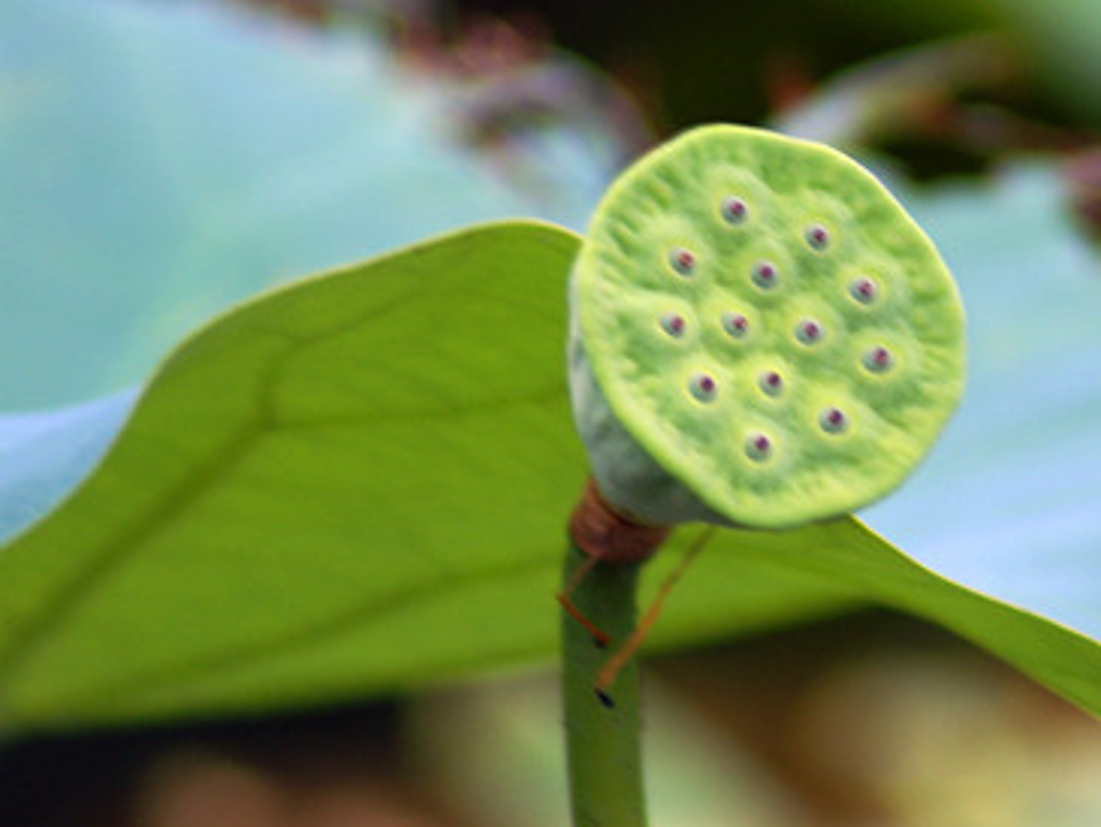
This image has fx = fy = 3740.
Is pixel (532, 430) or pixel (840, 390) the nearer one? Answer: Pixel (840, 390).
how far apart pixel (840, 390) and the lotus seed seen at (758, 333)
Measure in millimeters. Answer: 20 millimetres.
What depth does the camera see the lotus seed at, in millimeters? Answer: 743 millimetres.
How far from pixel (737, 309) is pixel (532, 430), in millimeters? Answer: 156 millimetres.
So how far away from us is pixel (737, 309) in this picture, in millimeters? Answer: 744 millimetres.
How far does the camera sit from pixel (740, 242), in millimeters? Answer: 749 millimetres.
